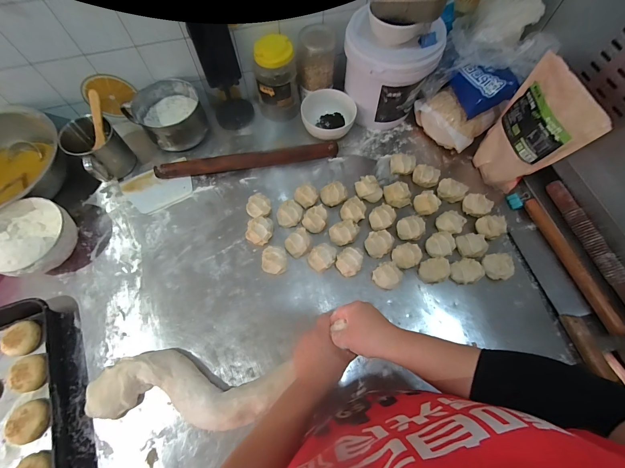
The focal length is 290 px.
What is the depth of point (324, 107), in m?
0.695
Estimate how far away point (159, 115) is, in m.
0.671
